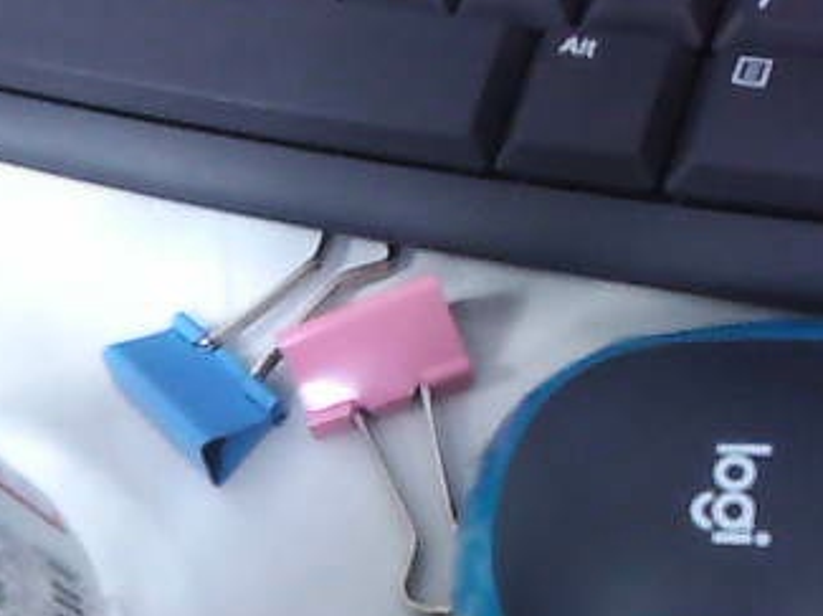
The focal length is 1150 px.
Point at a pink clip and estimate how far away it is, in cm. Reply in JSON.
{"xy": [365, 356], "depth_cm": 16.9}
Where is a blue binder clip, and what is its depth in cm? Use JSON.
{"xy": [213, 406], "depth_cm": 17.1}
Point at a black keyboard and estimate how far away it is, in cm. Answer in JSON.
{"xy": [793, 69], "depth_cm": 15.2}
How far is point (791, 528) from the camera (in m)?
0.113
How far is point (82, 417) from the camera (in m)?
0.185
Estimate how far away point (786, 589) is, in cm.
11.2
